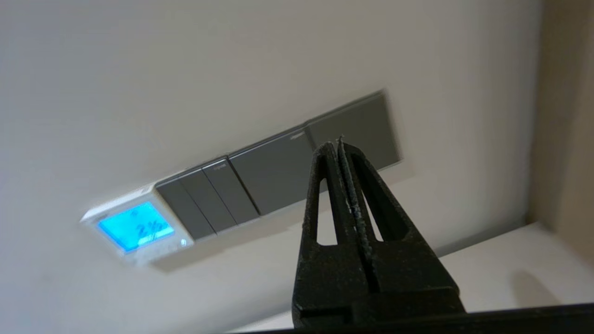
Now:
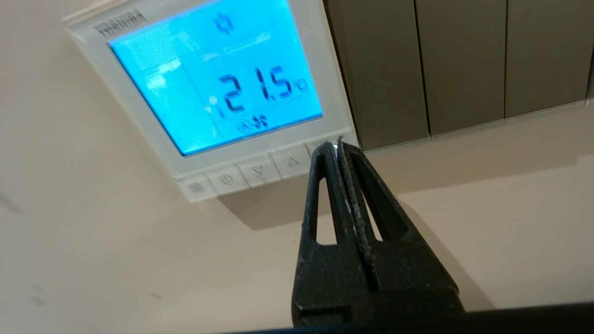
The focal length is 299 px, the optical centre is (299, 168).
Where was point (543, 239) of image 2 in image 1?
[295, 257]
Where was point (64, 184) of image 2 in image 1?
[77, 265]
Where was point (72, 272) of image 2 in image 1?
[78, 306]
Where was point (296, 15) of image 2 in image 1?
[156, 209]
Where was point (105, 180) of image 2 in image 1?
[95, 261]
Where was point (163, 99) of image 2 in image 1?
[118, 234]
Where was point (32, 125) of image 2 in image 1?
[64, 245]
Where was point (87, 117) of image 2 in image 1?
[87, 239]
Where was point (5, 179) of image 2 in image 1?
[50, 267]
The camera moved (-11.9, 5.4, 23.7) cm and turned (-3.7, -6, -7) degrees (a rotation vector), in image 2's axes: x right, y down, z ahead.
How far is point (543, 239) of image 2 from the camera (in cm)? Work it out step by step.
Same point in image 1: (295, 257)
Lens distortion: small
Corrected for the turn = (295, 257) rotated by (3.7, 6, 7) degrees = (317, 237)
Disparity in x = 317 - 543 = -226 px
Pixels from centre = 317 - 299 = 18 px
Depth = (focal length * move right - pixels from centre * move ahead) / disparity = (299 * (-11.9) - 18 * 23.7) / (-226) = (-3558.1 - 426.6) / (-226) = -3984.7 / (-226) = 17.6 cm
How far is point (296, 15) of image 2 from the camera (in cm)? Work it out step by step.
Same point in image 1: (156, 209)
Lens distortion: small
Corrected for the turn = (156, 209) rotated by (3.7, 6, 7) degrees = (191, 173)
Disparity in y = 173 - 15 = 158 px
Pixels from centre = 173 - 168 = 5 px
Depth = (focal length * move down - pixels from centre * move ahead) / disparity = (299 * 5.4 - 5 * 23.7) / 158 = (1614.6 - 118.5) / 158 = 1496.1 / 158 = 9.5 cm
